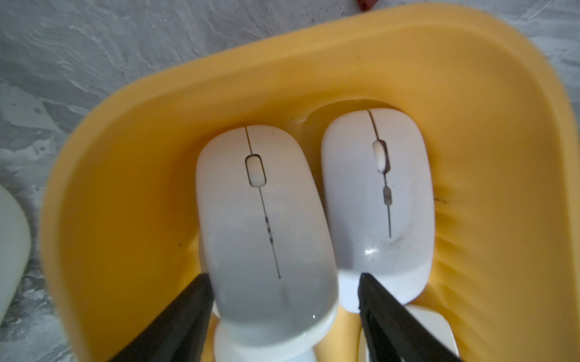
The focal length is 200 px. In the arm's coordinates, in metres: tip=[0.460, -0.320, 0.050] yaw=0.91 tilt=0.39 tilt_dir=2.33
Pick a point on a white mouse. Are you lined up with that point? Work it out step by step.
White mouse: at (270, 263)
Spot straight below the gripper: (287, 288)
Error right in the picture ≈ -0.007 m
Error up in the picture ≈ 0.016 m
Picture right, in the arm's axes = (cos(yaw), sin(yaw)) = (cos(0.91), sin(0.91)) = (0.614, 0.790)
Picture up, in the arm's axes = (-sin(yaw), cos(yaw)) = (-0.790, 0.614)
Move = error right × picture right + error up × picture up = -0.007 × (0.614, 0.790) + 0.016 × (-0.790, 0.614) = (-0.017, 0.004) m
Goal = tip + move = (0.460, -0.320) + (-0.017, 0.004) = (0.443, -0.316) m
Distance to move = √((-0.017)² + 0.004²) = 0.017 m
Lined up (within 0.02 m)? 0.017 < 0.02, so yes
